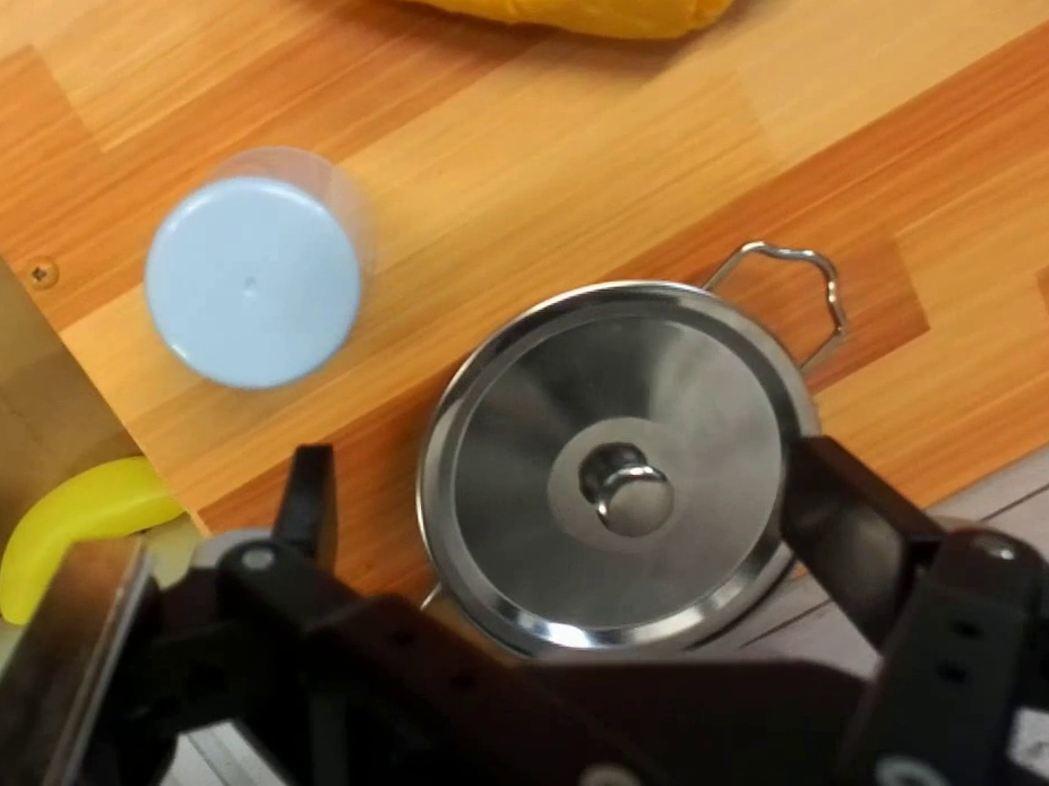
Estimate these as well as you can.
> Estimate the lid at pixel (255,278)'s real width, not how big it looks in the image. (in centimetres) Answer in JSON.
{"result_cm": 3.8}
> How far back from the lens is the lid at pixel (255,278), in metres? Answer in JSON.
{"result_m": 0.154}
